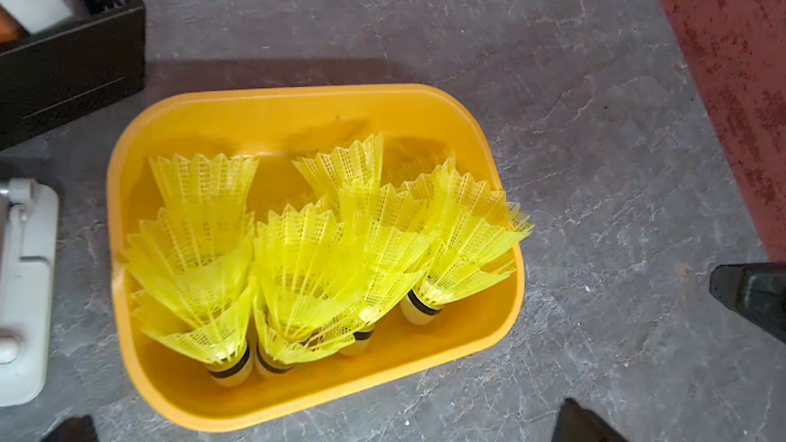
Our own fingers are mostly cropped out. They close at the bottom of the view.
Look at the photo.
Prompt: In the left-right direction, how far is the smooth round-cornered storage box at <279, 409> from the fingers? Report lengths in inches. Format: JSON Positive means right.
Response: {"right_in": -0.9}

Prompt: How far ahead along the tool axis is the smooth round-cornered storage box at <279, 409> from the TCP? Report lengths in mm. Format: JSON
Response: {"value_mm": 96}

